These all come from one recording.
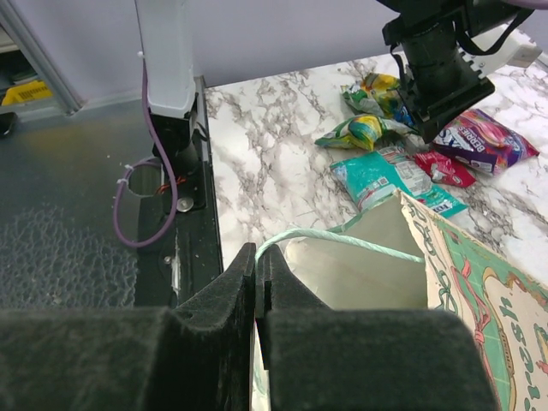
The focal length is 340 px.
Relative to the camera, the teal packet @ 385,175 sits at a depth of fifty centimetres.
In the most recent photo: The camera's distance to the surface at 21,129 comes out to seventy-three centimetres.
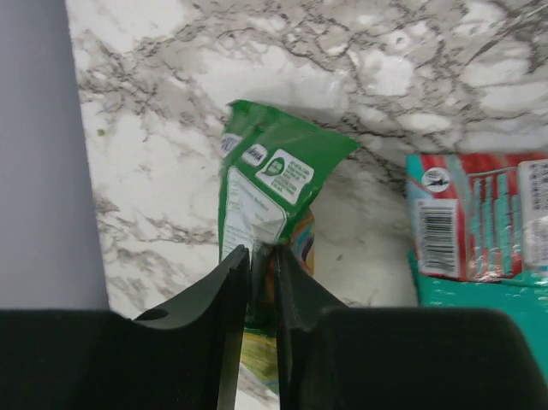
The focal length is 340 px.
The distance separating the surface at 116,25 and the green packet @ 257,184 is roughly twenty-two centimetres.
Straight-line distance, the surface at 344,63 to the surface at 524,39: eight centimetres.
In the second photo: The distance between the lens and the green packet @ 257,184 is fifteen centimetres.
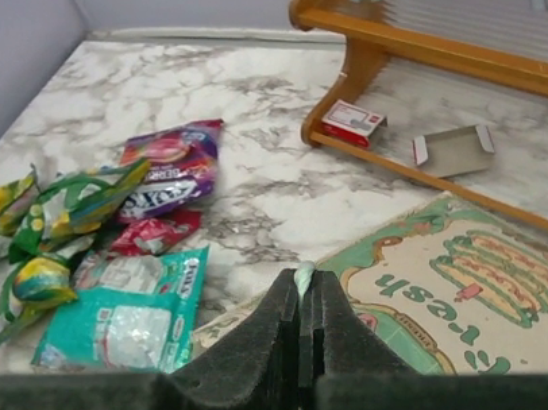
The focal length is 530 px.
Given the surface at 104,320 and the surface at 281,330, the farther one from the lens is the surface at 104,320.
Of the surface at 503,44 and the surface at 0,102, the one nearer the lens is the surface at 503,44.
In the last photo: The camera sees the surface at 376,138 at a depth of fifty-nine centimetres.
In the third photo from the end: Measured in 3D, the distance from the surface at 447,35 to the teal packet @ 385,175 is twenty centimetres.
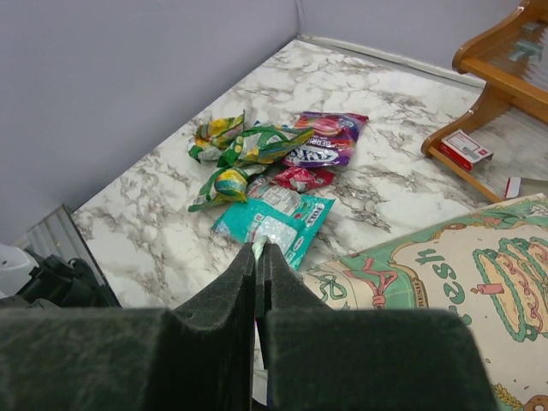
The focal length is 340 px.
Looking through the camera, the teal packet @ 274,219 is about fifty-two centimetres away.
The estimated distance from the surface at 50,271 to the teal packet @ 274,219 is thirty-three centimetres.
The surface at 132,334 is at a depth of three centimetres.
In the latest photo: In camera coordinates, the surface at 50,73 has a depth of sixty-one centimetres.
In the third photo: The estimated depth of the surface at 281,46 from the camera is seventy-eight centimetres.
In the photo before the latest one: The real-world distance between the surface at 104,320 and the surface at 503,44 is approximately forty-four centimetres.
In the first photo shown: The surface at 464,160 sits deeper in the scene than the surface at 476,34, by seventeen centimetres.
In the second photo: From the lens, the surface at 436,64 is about seventeen centimetres away.
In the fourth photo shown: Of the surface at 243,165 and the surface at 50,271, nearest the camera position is the surface at 50,271.
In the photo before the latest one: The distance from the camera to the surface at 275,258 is fifty-six centimetres.
